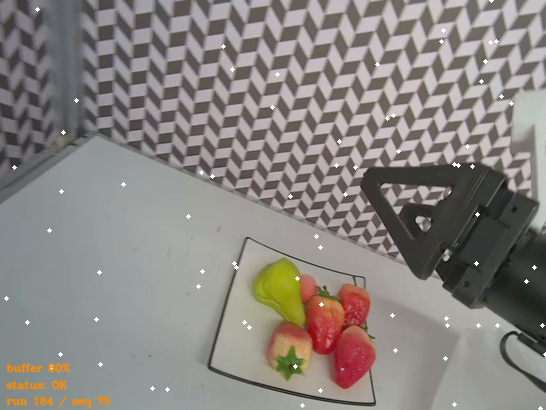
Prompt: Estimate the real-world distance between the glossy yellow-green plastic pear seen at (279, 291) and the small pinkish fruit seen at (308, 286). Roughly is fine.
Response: 5 centimetres

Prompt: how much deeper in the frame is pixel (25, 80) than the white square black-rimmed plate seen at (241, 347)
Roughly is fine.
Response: 13 centimetres

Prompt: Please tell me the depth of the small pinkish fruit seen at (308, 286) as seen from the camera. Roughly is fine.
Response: 48 centimetres

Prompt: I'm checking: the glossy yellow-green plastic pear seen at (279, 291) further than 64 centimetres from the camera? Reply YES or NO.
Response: NO

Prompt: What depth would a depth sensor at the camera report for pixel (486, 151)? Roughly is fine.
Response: 54 centimetres

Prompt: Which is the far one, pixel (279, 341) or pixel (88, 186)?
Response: Pixel (88, 186)

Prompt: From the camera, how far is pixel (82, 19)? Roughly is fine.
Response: 58 centimetres

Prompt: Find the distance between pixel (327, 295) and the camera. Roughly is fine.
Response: 47 centimetres

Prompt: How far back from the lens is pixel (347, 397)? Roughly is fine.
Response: 40 centimetres

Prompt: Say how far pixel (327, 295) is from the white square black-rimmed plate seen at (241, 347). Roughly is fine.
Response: 14 centimetres

